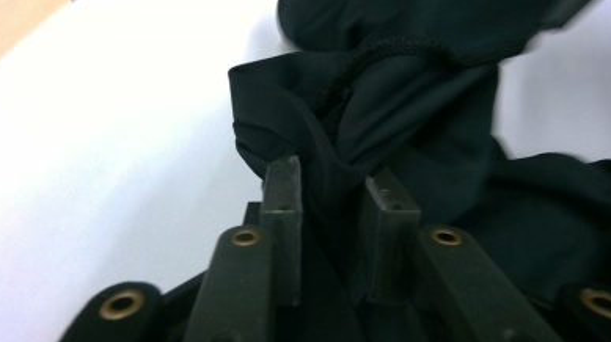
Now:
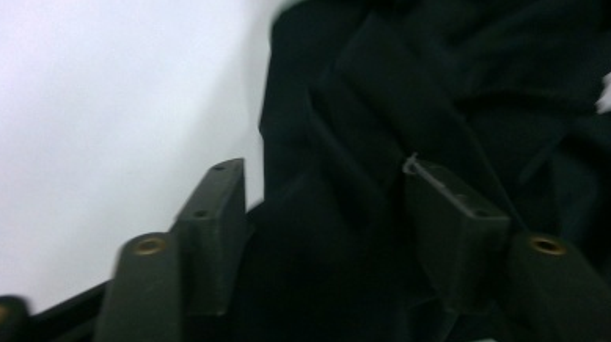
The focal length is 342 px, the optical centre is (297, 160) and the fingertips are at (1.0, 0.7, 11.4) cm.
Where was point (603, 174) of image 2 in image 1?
[602, 223]
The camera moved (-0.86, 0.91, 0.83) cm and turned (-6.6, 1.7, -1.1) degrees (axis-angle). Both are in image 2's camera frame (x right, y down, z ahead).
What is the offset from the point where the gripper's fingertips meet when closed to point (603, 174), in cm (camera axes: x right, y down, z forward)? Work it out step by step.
Match in image 1: (602, 223)
Lens distortion: small
Without the rotation = (602, 223) rotated by (6.6, -1.7, 1.1) degrees = (579, 187)
Disparity in x = 579 - 603 = -24 px
Pixels from centre = 579 - 297 = 282 px
Depth = (focal length × move right - pixels from centre × move ahead) / disparity = (342 × (-0.86) - 282 × 0.83) / (-24) = (-294.12 - 234.06) / (-24) = -528.18 / (-24) = 22.0 cm
Right of the camera ≈ 20.0 cm
Down from the camera ≈ 1.0 cm
From the fingertips = (right, down, depth) - fingertips = (20.0, 1.0, 22.0) - (1.0, 0.7, 11.4) = (19.0, 0.3, 10.6) cm
Between the fingers? no
